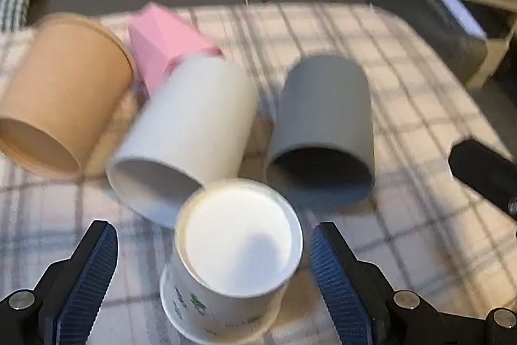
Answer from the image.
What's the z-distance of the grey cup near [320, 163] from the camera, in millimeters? 263 millimeters
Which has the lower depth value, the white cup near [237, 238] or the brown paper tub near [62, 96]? The white cup
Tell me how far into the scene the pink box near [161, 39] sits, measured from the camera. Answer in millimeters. 265 millimeters
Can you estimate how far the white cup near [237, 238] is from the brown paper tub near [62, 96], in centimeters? 13.3 centimeters
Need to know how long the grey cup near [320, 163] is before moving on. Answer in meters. 0.108 meters
